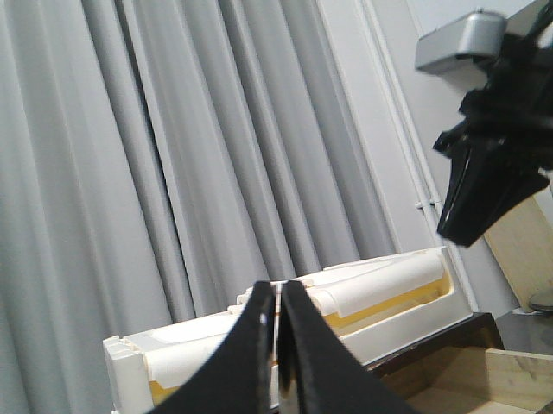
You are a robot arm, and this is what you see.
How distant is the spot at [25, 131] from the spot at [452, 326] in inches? 29.6
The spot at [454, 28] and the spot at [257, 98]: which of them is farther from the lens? spot at [257, 98]
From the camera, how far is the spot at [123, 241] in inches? 31.1
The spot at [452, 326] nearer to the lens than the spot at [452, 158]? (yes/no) no
